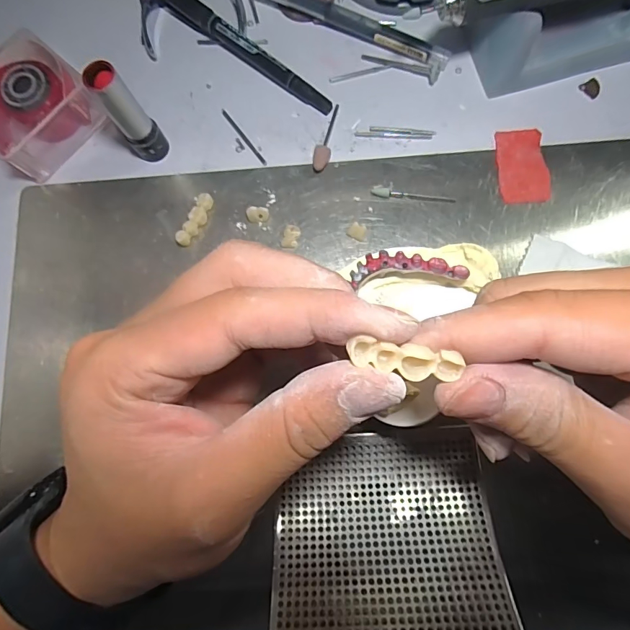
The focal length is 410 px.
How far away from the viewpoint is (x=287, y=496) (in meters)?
0.20

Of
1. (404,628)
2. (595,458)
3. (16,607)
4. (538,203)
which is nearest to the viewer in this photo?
(595,458)

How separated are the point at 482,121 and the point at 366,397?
0.20 m

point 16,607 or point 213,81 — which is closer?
point 16,607

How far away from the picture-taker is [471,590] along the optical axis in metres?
0.17

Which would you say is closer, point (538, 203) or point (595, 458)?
point (595, 458)

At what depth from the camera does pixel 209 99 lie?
253 millimetres

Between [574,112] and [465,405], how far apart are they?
0.722 ft

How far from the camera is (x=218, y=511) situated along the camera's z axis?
0.11 m

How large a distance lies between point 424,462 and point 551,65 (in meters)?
0.23

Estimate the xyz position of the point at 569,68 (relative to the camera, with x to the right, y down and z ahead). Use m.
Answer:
(0.148, -0.144, 0.240)

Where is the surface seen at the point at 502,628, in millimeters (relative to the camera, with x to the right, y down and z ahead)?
(72, 121, 160)

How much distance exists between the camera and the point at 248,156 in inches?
9.65

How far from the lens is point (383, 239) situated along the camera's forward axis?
22.7 centimetres

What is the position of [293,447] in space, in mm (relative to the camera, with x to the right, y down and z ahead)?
(-6, 36, 111)

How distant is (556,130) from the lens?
23.6 cm

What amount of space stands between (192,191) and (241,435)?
0.574 ft

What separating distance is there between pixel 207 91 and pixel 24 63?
3.90 inches

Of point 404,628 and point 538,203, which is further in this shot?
point 538,203

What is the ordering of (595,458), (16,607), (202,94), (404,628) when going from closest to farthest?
(595,458)
(16,607)
(404,628)
(202,94)

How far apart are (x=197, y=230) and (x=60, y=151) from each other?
0.340 ft

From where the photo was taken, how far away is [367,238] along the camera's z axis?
0.23 m

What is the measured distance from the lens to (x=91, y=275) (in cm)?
23.8
